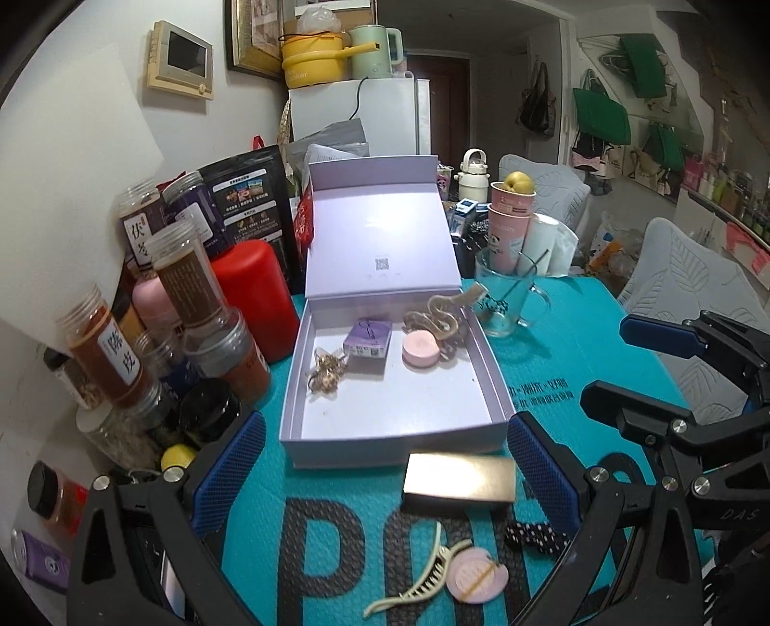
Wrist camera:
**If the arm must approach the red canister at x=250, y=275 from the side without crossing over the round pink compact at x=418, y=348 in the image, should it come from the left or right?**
left

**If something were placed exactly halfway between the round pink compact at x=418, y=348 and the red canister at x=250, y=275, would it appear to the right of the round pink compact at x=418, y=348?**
no

